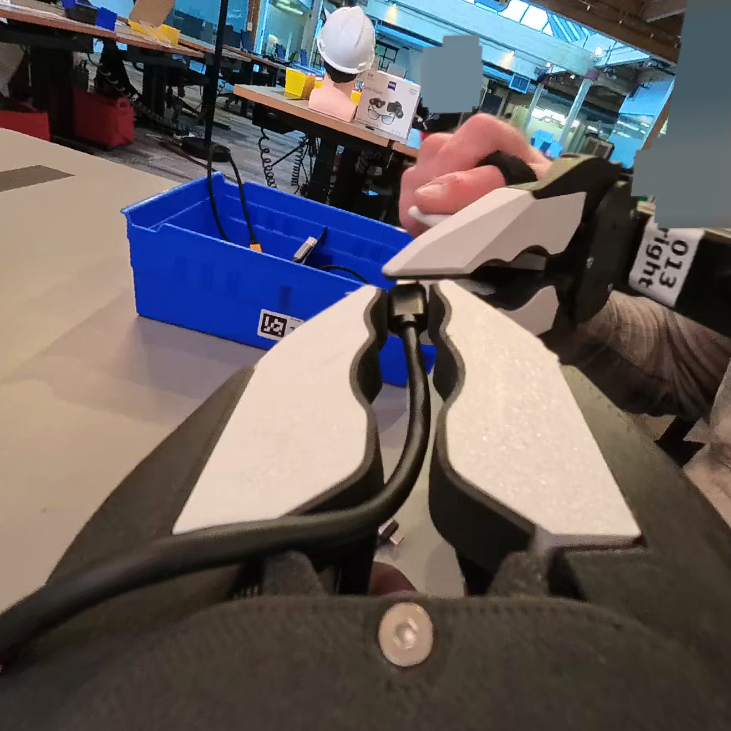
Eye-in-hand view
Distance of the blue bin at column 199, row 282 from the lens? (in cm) about 40.9 centimetres
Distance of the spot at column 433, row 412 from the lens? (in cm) about 44.1 centimetres
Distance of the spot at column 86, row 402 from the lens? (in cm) about 34.3 centimetres
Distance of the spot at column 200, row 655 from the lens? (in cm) about 5.3 centimetres
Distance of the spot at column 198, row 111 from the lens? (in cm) about 461.5 centimetres
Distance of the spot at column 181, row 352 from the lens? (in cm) about 41.7 centimetres
